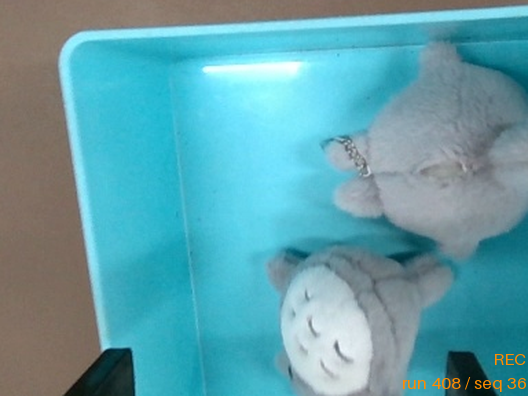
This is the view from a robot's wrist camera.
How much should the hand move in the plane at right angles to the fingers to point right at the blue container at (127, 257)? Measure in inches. Left 3.4 inches / up 0.6 inches
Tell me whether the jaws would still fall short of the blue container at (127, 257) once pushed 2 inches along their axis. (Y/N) Y
